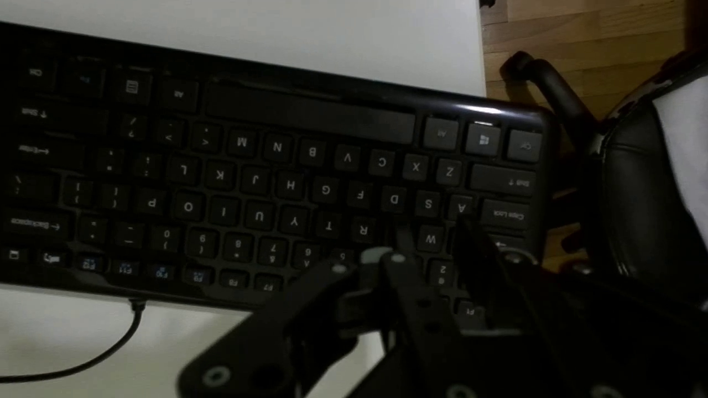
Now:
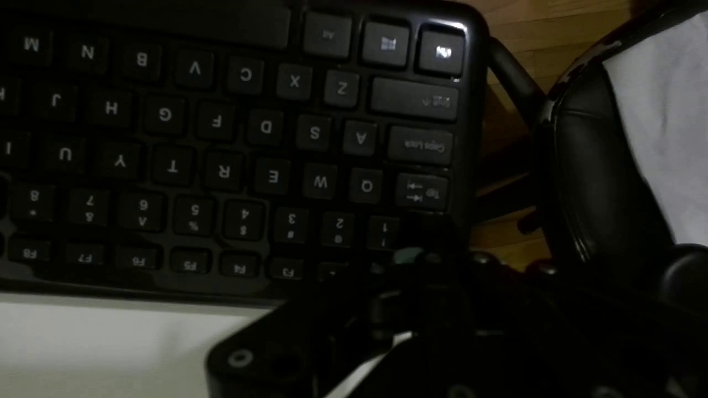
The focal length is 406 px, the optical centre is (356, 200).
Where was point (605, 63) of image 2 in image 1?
[655, 101]
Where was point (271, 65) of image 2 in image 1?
[399, 155]
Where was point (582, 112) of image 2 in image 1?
[630, 146]
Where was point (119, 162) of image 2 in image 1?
[293, 222]
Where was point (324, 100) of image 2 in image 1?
[436, 180]
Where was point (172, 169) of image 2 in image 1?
[328, 227]
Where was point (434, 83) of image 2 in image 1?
[517, 168]
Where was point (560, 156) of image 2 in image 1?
[607, 186]
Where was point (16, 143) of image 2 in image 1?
[228, 208]
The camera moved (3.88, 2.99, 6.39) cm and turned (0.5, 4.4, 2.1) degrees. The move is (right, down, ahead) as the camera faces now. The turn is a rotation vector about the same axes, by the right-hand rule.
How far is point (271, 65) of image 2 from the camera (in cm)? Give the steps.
In image 1: (399, 155)
Lens distortion: small
Without the rotation = (399, 155) rotated by (-0.5, -4.4, -2.1) degrees = (366, 158)
Parallax in x = 366 − 271 = 95 px
Pixels from centre = 366 − 356 = 10 px
Depth = (focal length × move right − pixels from centre × move ahead) ÷ parallax = (406 × 3.88 − 10 × 6.39) ÷ 95 = (1575.28 − 63.9) ÷ 95 = 1511.38 ÷ 95 = 15.9 cm
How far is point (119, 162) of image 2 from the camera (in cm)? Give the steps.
In image 1: (293, 222)
Lens distortion: small
Without the rotation = (293, 222) rotated by (-0.5, -4.4, -2.1) degrees = (262, 229)
Parallax in x = 262 − 119 = 143 px
Pixels from centre = 262 − 356 = -94 px
Depth = (focal length × move right − pixels from centre × move ahead) ÷ parallax = (406 × 3.88 − (-94) × 6.39) ÷ 143 = (1575.28 − (-600.66)) ÷ 143 = 2175.94 ÷ 143 = 15.2 cm
